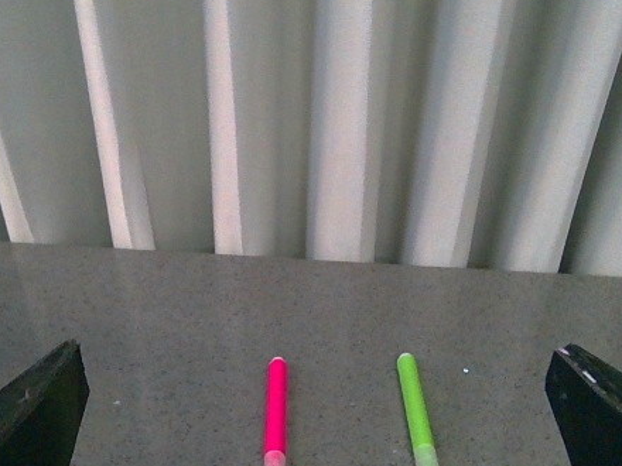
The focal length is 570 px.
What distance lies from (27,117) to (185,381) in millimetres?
340

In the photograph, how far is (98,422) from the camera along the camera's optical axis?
16.65 inches

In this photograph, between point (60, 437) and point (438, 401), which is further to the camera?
point (438, 401)

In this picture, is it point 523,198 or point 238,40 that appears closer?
point 238,40

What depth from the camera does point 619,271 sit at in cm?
64.9

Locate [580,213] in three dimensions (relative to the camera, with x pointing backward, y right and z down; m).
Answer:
(-0.644, 0.295, -0.021)

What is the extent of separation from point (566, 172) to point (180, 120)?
0.41 m

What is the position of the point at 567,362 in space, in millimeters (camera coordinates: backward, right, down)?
(-98, 43, 22)

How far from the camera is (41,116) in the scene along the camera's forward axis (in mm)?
590

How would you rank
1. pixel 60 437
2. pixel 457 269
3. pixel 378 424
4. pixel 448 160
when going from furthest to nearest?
pixel 457 269 > pixel 448 160 > pixel 378 424 > pixel 60 437

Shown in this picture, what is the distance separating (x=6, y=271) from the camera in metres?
0.60

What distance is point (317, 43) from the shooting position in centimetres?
55.9

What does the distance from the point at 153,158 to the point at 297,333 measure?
0.838 ft

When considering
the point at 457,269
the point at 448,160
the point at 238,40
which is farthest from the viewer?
the point at 457,269

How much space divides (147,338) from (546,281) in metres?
0.42

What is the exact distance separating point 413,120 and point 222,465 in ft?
1.30

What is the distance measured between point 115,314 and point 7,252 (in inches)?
7.58

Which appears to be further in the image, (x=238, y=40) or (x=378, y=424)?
(x=238, y=40)

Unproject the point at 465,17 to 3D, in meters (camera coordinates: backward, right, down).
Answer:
(-0.521, 0.139, -0.195)

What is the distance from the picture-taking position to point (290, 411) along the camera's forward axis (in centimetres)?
44.5

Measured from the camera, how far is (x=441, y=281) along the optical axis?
62.4cm

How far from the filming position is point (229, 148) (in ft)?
1.91

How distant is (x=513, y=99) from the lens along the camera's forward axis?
0.60 m
